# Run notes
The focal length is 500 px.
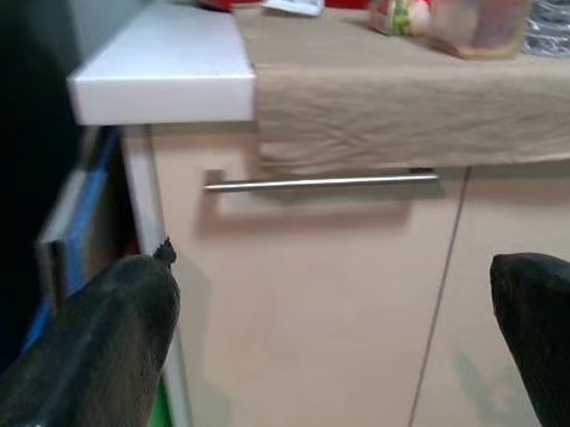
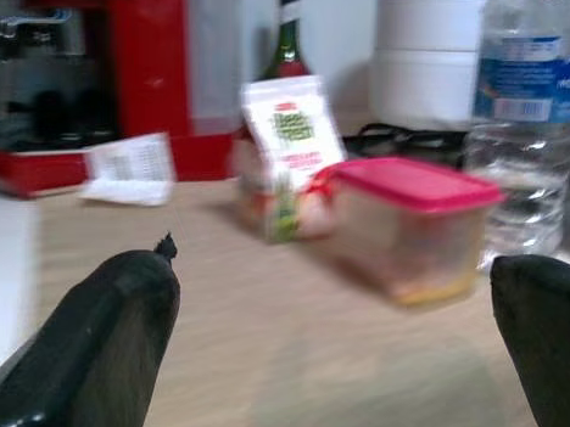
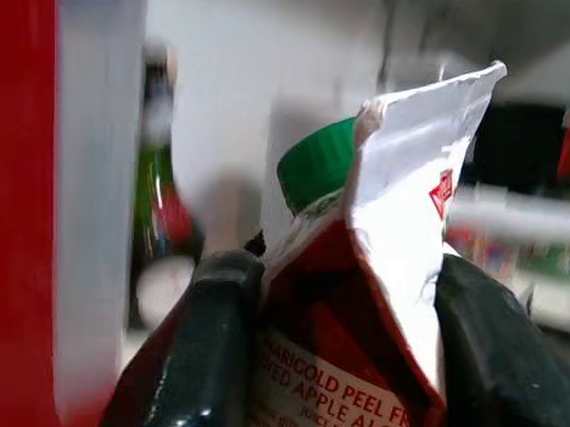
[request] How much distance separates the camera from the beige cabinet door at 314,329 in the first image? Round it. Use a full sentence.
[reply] The camera sees the beige cabinet door at 314,329 in the first image at a depth of 0.53 meters.
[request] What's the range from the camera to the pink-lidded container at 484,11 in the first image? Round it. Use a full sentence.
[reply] Looking through the camera, the pink-lidded container at 484,11 in the first image is about 0.40 meters away.
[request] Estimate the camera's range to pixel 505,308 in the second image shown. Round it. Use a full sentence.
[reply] Pixel 505,308 in the second image shown has a depth from the camera of 0.10 meters.
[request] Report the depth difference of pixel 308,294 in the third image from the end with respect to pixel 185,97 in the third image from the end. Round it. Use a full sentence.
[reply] Along the optical axis, pixel 308,294 in the third image from the end is offset behind pixel 185,97 in the third image from the end by 0.13 meters.
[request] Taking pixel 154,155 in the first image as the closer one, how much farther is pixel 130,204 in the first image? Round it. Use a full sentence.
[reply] The distance from the camera to pixel 130,204 in the first image minus the distance to pixel 154,155 in the first image comes out to 0.07 meters.
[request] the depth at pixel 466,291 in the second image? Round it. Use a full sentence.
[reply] In camera coordinates, pixel 466,291 in the second image has a depth of 0.27 meters.
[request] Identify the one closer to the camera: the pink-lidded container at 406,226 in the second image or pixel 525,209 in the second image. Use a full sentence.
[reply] Of the pink-lidded container at 406,226 in the second image and pixel 525,209 in the second image, the camera is closer to the pink-lidded container at 406,226 in the second image.
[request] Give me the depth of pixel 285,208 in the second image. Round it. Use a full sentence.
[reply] Pixel 285,208 in the second image lies at roughly 0.34 meters from the camera.
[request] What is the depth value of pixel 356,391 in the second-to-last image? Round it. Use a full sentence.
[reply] From where the picture was taken, pixel 356,391 in the second-to-last image is about 0.20 meters away.
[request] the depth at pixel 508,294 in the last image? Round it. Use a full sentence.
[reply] Seen from the camera, pixel 508,294 in the last image lies at a depth of 0.07 meters.
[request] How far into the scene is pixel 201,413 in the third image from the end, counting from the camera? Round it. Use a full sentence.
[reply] The distance from the camera to pixel 201,413 in the third image from the end is 0.59 meters.
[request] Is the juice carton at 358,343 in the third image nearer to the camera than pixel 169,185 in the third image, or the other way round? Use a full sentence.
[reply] Between pixel 169,185 in the third image and the juice carton at 358,343 in the third image, the one that comes first in depth is the juice carton at 358,343 in the third image.
